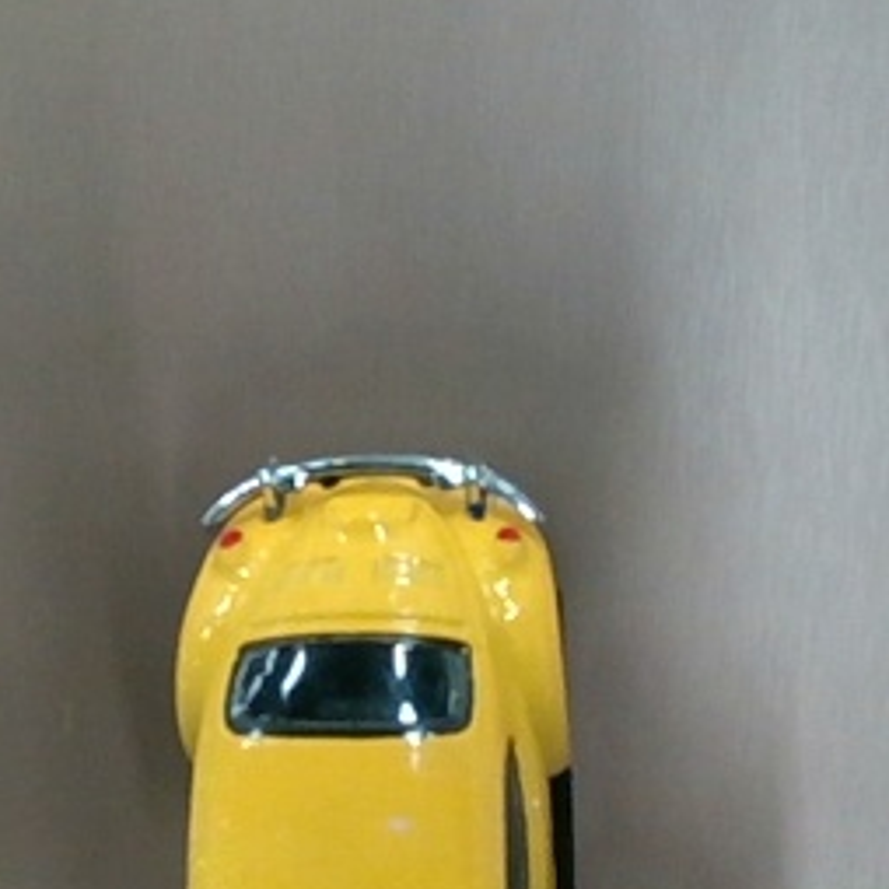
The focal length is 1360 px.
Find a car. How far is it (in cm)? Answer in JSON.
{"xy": [369, 701], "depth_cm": 13.9}
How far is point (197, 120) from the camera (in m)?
0.167
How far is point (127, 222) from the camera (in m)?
0.168
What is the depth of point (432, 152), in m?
0.165
